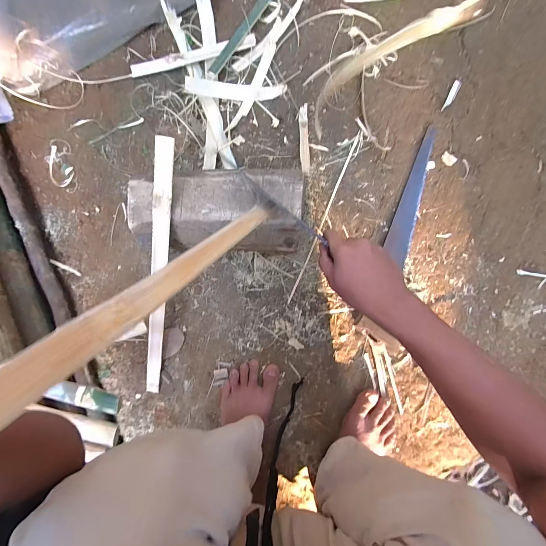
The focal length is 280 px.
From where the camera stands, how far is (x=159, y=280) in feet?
0.671

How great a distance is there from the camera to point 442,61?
53.2 cm

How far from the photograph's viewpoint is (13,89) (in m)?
0.541

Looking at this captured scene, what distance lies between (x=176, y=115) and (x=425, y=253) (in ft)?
1.848

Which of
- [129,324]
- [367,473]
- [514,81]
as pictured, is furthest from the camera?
[514,81]

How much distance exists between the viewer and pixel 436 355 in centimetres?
29.4

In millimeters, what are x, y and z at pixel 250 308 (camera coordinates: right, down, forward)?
(-44, 72, 561)

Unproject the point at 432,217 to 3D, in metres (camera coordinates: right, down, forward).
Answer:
(0.305, -0.106, 0.537)

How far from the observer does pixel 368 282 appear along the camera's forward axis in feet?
1.087

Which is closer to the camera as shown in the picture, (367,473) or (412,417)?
(367,473)

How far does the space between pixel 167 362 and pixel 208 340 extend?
102 mm

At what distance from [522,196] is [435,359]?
0.450 meters

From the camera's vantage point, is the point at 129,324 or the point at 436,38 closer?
the point at 129,324

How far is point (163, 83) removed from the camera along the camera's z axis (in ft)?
1.845

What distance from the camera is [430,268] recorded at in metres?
0.543

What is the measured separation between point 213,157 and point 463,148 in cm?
47.7

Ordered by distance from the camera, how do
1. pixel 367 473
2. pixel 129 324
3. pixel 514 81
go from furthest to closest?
pixel 514 81 → pixel 367 473 → pixel 129 324

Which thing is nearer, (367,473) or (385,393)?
(367,473)

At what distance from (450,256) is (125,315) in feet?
1.892

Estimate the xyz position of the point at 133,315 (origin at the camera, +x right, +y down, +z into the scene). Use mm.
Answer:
(-84, 26, 170)

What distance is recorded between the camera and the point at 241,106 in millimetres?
552

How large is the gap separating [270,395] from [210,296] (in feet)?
0.746

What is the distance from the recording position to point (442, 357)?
291 millimetres
